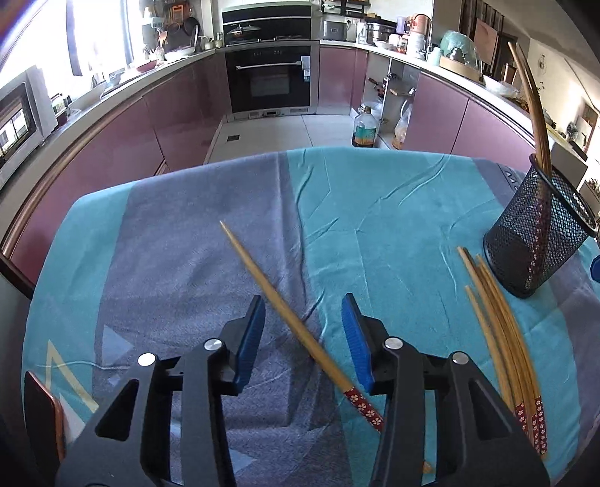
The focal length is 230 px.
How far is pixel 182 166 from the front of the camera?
1018 millimetres

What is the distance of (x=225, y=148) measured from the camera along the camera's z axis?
1658 millimetres

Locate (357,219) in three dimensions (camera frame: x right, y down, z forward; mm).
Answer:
(44, -17, 182)

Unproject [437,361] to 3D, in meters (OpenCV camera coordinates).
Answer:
(0.051, 0.046, 0.068)

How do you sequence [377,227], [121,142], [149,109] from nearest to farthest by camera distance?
[377,227], [121,142], [149,109]

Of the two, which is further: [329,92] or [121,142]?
[329,92]

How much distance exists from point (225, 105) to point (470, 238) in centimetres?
227.2

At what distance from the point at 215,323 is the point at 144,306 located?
0.058 m

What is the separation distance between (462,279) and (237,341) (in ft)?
0.542

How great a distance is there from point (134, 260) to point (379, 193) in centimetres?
22.3

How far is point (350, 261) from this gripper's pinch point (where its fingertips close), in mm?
48

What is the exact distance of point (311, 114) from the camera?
206.3 cm

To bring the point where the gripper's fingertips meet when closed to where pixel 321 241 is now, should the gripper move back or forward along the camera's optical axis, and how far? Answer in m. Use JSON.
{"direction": "forward", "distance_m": 0.038}

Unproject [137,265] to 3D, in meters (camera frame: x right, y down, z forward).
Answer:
(-0.133, 0.019, 0.150)

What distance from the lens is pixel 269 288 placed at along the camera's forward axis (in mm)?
145

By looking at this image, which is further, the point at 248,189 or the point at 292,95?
the point at 292,95

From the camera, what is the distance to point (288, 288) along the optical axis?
14.5 centimetres

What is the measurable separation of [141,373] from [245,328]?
1.86 inches

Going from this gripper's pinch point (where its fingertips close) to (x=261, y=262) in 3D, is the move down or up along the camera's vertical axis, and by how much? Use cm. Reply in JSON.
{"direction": "up", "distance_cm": 2.0}

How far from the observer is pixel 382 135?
1.571m

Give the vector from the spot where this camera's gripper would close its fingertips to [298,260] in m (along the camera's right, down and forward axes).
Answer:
(-0.002, -0.022, 0.028)

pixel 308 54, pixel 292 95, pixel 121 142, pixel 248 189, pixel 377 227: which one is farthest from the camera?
pixel 292 95

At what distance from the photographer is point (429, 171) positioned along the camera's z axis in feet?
0.751

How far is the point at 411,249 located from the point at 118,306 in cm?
23.0

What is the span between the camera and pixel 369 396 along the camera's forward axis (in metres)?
0.103

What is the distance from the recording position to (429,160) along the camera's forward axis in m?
0.240

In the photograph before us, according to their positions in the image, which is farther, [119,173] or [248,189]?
[119,173]
